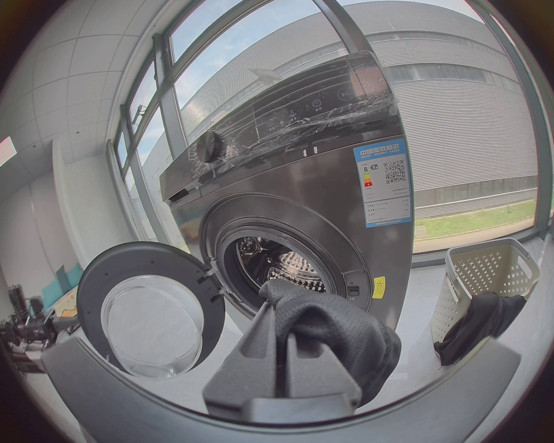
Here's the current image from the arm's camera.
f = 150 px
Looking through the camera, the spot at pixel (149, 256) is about 29.7 centimeters away.
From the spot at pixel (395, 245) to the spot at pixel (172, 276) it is 48.6 centimeters.
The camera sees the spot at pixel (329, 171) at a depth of 18.6 centimeters.
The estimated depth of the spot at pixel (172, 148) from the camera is 105.1 centimeters.
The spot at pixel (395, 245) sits 18.2 centimeters from the camera.
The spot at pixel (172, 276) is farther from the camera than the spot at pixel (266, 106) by 15.2 centimeters.
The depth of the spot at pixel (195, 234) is 38.6 centimeters.
